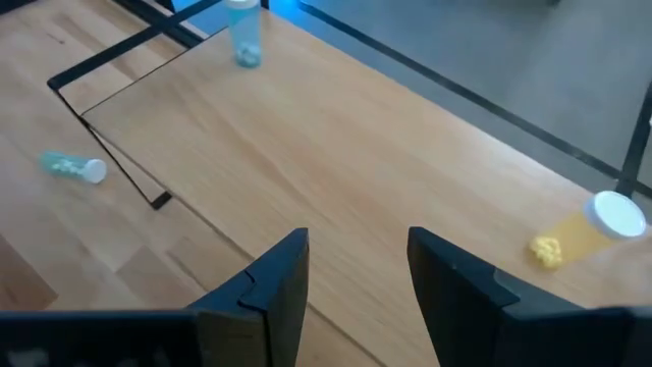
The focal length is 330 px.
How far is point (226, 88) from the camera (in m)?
0.273
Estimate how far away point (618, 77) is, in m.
1.983
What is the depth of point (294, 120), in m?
0.262
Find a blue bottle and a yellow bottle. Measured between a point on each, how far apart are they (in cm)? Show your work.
Blue bottle: at (242, 30), depth ≈ 26.0 cm
Yellow bottle: at (590, 229), depth ≈ 17.6 cm
Offset in the image plane ≈ 25.6 cm
Depth offset = 26.0 - 17.6 = 8.4 cm
Distance = √(offset in the image plane² + depth offset²) = √(25.6² + 8.4²) = 26.9 cm
